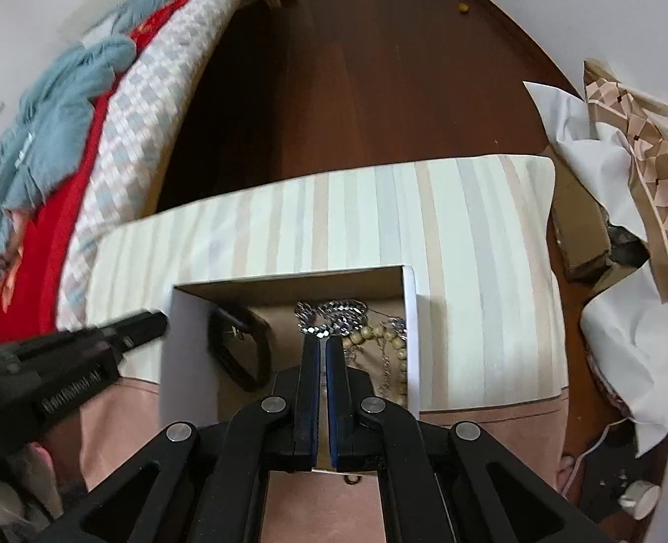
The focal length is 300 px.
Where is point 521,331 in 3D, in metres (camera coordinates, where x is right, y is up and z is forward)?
(0.143, -0.045, 0.197)

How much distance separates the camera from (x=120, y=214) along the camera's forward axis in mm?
411

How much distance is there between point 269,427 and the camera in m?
0.071

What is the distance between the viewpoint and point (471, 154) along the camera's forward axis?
729 mm

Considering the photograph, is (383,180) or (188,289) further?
(383,180)

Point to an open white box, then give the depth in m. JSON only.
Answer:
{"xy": [186, 351], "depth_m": 0.220}

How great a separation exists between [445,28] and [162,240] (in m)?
1.336

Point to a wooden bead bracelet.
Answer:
(400, 351)

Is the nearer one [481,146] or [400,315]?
[400,315]

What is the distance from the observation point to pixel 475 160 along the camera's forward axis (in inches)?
9.75

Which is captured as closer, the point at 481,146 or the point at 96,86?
the point at 96,86

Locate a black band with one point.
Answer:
[238, 351]

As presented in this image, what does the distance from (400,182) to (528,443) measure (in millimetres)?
247

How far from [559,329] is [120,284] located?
501mm

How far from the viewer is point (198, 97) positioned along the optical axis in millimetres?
1194

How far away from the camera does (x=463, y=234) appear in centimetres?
23.2

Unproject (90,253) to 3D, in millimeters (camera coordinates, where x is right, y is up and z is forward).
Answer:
(-385, 27, 369)

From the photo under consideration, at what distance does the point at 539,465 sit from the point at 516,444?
0.105 feet

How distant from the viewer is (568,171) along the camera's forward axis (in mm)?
465

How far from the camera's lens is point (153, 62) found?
52.3 centimetres
